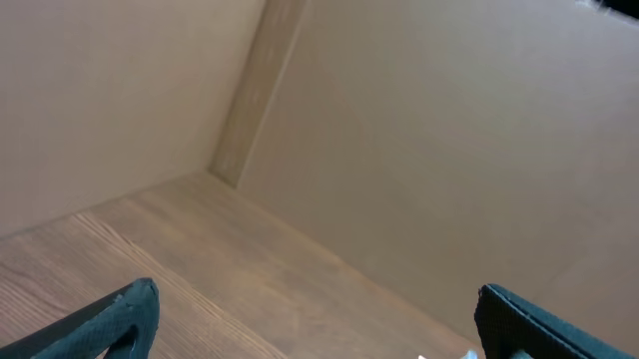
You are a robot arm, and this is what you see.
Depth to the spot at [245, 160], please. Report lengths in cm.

94.2 cm

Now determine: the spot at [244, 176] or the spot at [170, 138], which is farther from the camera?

the spot at [244, 176]

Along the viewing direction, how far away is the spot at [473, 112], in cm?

70.6 cm

